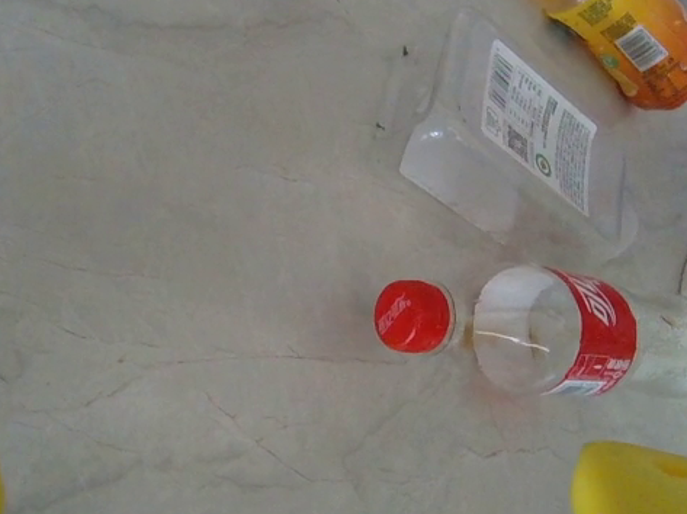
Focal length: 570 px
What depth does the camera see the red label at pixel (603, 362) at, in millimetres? around 256 millimetres
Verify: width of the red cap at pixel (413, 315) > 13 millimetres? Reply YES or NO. YES
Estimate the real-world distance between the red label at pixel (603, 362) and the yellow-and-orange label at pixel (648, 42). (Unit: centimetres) around 25.8 centimetres
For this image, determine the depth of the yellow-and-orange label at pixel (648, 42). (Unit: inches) around 15.3 inches
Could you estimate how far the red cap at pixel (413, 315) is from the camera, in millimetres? around 225 millimetres
